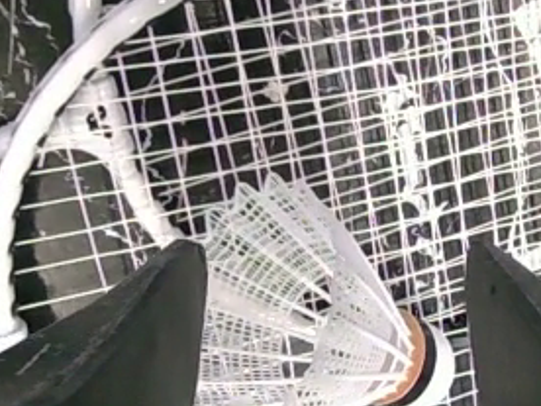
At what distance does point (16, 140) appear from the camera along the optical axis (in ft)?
0.621

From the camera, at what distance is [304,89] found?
0.213 m

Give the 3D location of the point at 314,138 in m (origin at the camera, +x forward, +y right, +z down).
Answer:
(0.218, 0.013, -0.019)

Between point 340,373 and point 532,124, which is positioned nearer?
point 340,373

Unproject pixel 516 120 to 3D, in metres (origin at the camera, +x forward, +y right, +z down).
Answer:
(0.226, 0.074, -0.025)

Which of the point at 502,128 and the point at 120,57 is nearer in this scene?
the point at 120,57

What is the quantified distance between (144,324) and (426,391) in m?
0.121

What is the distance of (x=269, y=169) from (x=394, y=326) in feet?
0.187

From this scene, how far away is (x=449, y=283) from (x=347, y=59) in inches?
3.08

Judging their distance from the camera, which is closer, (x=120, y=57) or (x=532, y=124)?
(x=120, y=57)

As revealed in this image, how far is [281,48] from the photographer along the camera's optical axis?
208 mm

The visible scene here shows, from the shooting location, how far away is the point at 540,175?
0.762 ft

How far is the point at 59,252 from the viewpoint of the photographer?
0.217 m

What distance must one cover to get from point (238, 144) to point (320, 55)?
0.033 metres

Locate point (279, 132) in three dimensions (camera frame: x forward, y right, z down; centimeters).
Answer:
(21.6, 0.3, -2.0)

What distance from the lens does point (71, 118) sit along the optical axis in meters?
0.196

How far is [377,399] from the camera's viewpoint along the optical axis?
20.7 centimetres

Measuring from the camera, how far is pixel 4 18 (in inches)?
7.89

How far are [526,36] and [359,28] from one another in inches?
2.00

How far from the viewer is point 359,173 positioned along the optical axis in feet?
0.732

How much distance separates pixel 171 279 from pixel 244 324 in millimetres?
76
